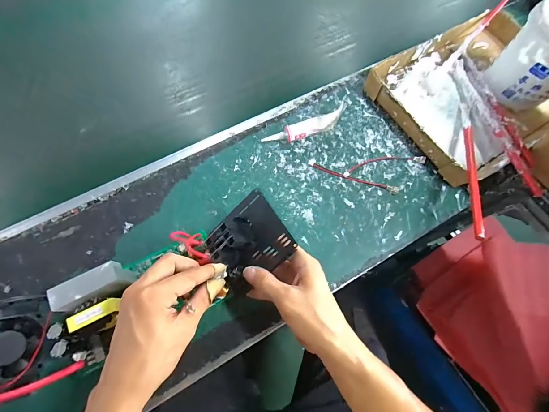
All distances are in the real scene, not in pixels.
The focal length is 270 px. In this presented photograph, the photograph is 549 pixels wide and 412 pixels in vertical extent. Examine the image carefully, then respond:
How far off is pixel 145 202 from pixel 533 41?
60.5 cm

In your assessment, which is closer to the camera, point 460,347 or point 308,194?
point 308,194

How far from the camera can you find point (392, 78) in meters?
0.481

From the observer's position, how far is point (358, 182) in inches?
16.09

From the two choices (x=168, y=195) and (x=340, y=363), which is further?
(x=168, y=195)

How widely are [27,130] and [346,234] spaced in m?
1.690

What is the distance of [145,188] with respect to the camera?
15.56 inches

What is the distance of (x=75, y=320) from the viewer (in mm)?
282

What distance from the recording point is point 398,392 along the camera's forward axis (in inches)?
10.18

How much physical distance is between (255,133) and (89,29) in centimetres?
103.1

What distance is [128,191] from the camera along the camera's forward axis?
1.289 feet

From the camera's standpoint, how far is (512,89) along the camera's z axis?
1.475ft

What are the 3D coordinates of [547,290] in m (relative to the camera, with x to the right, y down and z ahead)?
(0.751, 0.232, 0.754)

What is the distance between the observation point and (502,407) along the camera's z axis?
643 mm

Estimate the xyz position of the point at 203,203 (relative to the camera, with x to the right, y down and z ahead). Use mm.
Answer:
(-100, -3, 386)

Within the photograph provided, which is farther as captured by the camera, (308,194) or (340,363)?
(308,194)

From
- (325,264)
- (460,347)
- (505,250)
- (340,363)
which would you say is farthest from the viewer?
(505,250)

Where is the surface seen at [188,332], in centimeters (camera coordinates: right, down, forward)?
(-8.0, 11.7, 25.4)

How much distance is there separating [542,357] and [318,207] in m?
0.867

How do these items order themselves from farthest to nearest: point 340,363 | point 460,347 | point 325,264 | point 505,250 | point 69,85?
point 69,85 → point 505,250 → point 460,347 → point 325,264 → point 340,363

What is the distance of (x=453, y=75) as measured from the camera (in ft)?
1.594

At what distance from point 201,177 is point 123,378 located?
10.09 inches

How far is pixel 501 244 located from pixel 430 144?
65.5 centimetres
